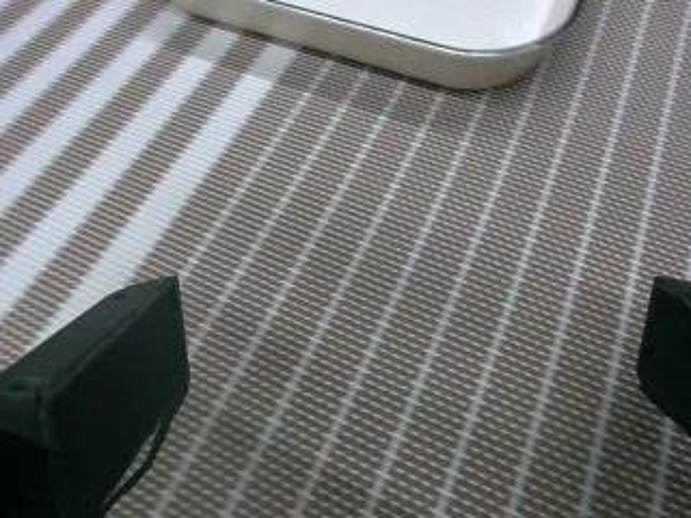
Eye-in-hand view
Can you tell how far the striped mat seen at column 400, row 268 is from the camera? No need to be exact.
116 millimetres

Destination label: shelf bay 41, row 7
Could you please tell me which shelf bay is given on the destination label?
The label gives shelf bay 41.

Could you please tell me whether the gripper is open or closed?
The gripper is open.

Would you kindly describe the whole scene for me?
A woven brown and white fabric surface fills most of the view, with wide white bands at the upper left and thin pale lines across the rest. Part of a white tray-like object with a dark line along its rim is visible at the top. Two dark gripper fingers come in from the left and right edges.

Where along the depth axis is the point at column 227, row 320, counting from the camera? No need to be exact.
114 millimetres

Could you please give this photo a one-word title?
Stripes

